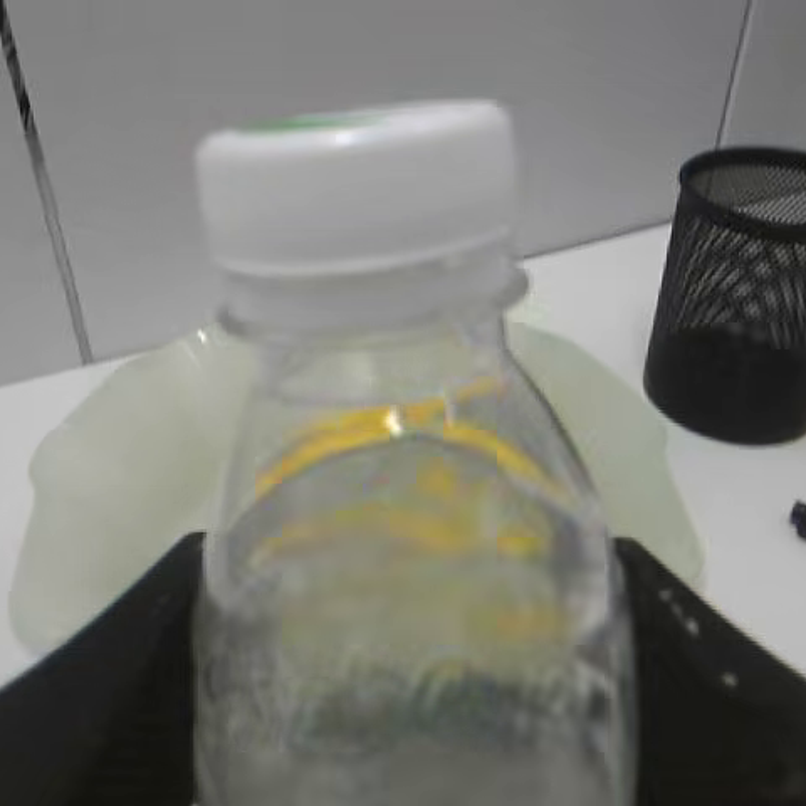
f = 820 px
Query: Which horizontal and vertical shift centers the end effector on the pen holder at (x=779, y=227)?
Result: Needs 5.5in to the right and 0.6in up to point at the pen holder at (x=779, y=227).
Query: Compute the distance along the gripper's forward axis from the finger tips to the pen holder at (x=779, y=227).
Result: 8.1in from the fingertips.
